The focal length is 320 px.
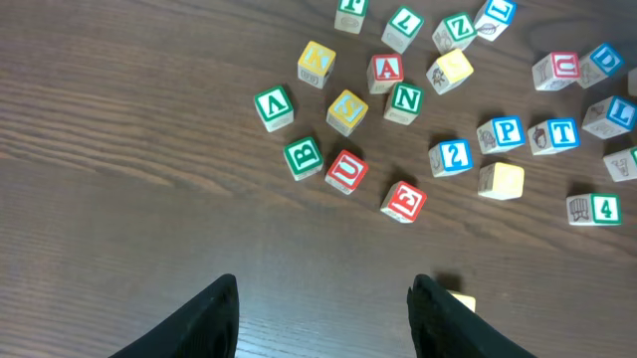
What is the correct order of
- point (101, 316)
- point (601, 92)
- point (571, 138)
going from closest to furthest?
1. point (101, 316)
2. point (571, 138)
3. point (601, 92)

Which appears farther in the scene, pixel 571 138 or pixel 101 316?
pixel 571 138

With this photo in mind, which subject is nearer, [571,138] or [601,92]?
[571,138]

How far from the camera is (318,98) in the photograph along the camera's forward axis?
349mm

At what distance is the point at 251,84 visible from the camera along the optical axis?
347mm

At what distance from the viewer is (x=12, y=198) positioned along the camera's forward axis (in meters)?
0.31

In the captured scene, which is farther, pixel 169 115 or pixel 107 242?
pixel 169 115

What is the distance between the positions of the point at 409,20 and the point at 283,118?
0.560ft

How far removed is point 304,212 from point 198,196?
0.349ft

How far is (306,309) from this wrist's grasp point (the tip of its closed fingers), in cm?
23.3

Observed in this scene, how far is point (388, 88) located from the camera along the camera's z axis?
34.0 centimetres

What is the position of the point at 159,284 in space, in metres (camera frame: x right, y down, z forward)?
(-0.153, 0.100, 0.305)

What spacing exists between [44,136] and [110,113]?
67mm

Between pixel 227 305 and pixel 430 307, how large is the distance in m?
0.05

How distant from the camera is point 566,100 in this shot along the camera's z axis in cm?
36.8

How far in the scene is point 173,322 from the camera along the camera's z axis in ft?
0.21

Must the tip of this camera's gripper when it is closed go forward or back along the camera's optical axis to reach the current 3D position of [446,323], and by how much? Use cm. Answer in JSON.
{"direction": "back", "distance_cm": 2.7}

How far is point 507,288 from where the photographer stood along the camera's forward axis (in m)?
0.33

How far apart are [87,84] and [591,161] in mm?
553

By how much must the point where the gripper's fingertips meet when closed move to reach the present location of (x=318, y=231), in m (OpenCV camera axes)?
(-0.001, 0.018, 0.228)

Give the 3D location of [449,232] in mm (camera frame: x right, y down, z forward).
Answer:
(132, 54, 332)

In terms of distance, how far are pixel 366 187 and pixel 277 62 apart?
0.17 metres

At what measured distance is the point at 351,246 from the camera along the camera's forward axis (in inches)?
12.71

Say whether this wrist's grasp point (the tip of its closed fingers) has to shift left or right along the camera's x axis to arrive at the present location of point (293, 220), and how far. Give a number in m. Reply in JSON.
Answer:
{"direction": "left", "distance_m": 0.027}

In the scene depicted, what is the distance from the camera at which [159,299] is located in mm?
302

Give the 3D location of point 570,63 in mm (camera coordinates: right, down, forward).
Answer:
(267, -125, 342)

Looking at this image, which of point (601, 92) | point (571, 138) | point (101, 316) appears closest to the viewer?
point (101, 316)
